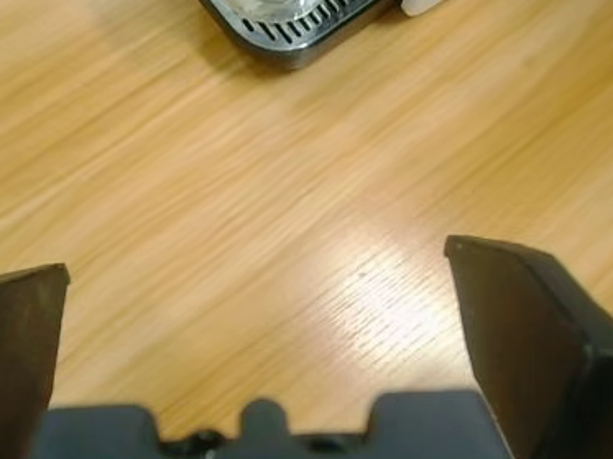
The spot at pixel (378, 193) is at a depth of 27.6 cm.
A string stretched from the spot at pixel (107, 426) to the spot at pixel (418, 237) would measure 23.8 cm.
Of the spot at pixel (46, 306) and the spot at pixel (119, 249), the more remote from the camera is the spot at pixel (119, 249).
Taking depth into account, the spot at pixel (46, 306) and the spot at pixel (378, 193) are 20.1 cm apart.
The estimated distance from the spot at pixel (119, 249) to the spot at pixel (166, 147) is 5.9 cm.
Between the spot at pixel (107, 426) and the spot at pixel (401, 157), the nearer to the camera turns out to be the spot at pixel (107, 426).
